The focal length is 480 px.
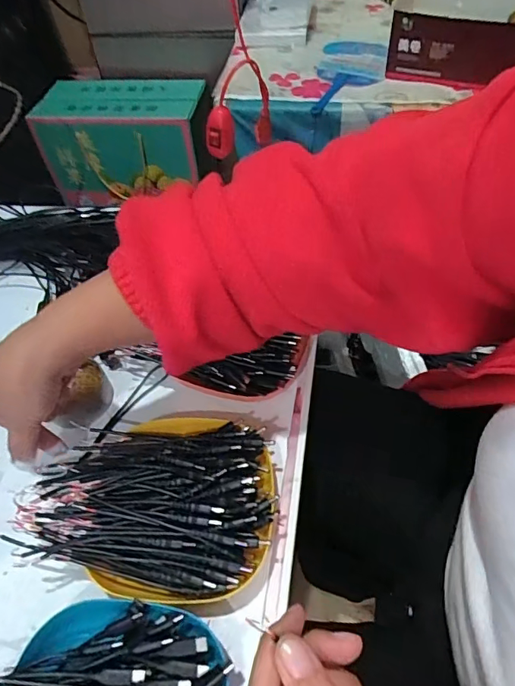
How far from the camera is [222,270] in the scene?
287 mm

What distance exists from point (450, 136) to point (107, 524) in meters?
0.32

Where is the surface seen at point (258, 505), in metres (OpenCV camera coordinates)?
(0.001, 0.120, 0.351)

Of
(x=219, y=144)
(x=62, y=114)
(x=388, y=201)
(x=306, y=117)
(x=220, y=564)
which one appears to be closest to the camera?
(x=388, y=201)

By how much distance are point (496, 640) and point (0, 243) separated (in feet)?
1.92

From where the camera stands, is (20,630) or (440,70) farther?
(440,70)

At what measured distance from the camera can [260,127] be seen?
1.825 feet

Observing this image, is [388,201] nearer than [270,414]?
Yes

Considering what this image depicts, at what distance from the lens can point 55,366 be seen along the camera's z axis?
31.8 cm

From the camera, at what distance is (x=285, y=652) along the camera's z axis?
8.73 inches

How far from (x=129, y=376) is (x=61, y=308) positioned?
0.17 metres

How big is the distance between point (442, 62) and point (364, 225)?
1.992 feet

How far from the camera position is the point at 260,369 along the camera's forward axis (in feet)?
1.39

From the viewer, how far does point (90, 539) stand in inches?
13.20

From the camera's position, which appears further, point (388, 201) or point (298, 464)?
point (298, 464)

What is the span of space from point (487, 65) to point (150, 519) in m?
0.77

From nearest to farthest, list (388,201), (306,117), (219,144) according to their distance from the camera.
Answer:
(388,201)
(219,144)
(306,117)

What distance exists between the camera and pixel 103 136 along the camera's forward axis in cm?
88.8

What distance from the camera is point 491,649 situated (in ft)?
0.81

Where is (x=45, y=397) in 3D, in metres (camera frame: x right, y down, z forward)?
(-0.147, 0.038, 0.331)

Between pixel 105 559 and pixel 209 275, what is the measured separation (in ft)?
0.70

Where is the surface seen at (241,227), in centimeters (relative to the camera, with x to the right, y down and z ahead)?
(-0.9, -7.0, 28.9)

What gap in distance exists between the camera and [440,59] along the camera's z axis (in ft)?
2.33
